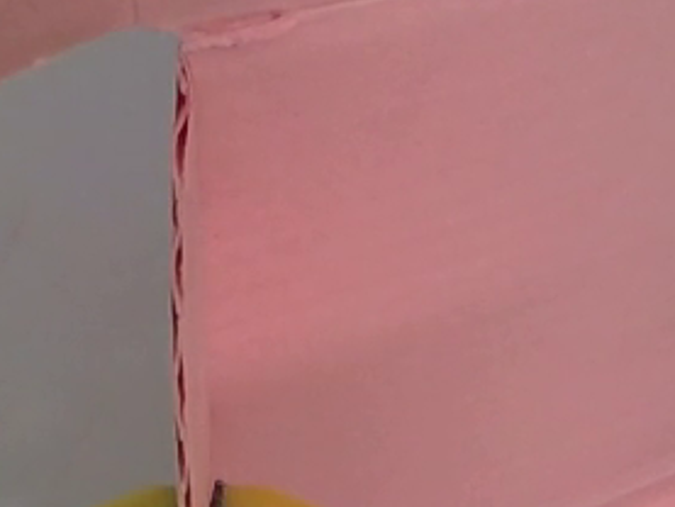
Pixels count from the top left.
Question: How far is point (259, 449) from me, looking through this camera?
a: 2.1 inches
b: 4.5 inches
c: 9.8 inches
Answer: b: 4.5 inches

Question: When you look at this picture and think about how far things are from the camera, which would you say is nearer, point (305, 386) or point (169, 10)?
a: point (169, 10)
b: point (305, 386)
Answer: a: point (169, 10)

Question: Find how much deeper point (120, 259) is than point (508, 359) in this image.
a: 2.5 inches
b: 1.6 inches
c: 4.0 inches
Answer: c: 4.0 inches

